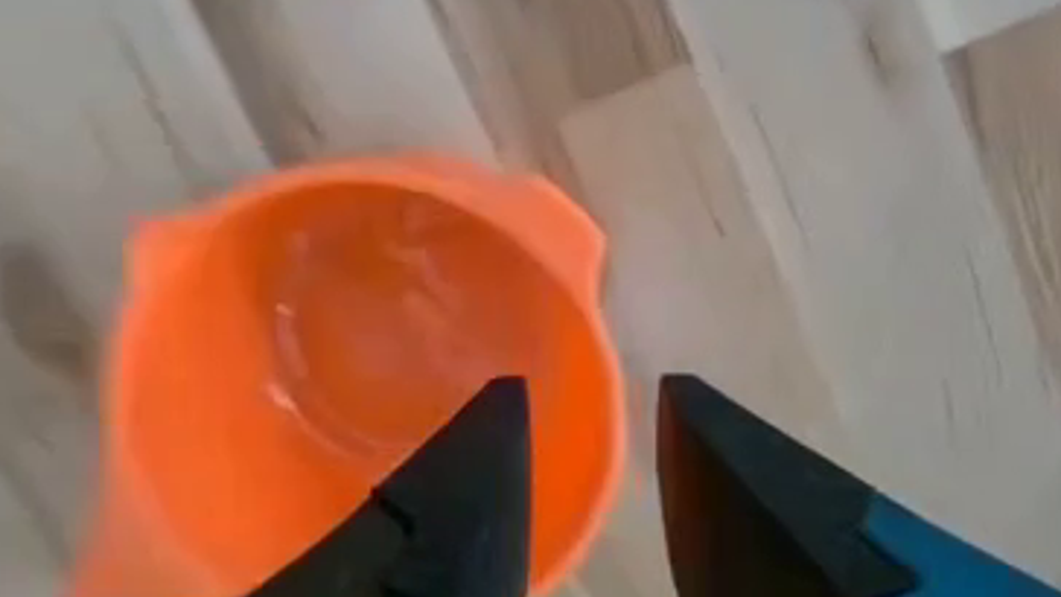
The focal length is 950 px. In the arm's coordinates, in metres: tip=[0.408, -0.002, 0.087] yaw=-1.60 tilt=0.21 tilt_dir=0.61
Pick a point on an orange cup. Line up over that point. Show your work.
Orange cup: at (357, 394)
Where the gripper would land: (618, 258)
Error right in the picture ~ -0.054 m
Error up in the picture ~ -0.030 m
Picture right, in the arm's axes = (cos(yaw), sin(yaw)) = (cos(-1.60), sin(-1.60)) = (-0.029, -1.000)
Picture up, in the arm's axes = (-sin(yaw), cos(yaw)) = (1.000, -0.029)
Move = error right * picture right + error up * picture up = -0.054 * (-0.029, -1.000) + (-0.030) * (1.000, -0.029) = (-0.028, 0.055) m
Goal = tip + move = (0.408, -0.002) + (-0.028, 0.055) = (0.380, 0.053) m
Distance to move = sqrt((-0.028)**2 + 0.055**2) = 0.062 m
Already lined up (within 0.02 m)? 0.062 >= 0.02, so no
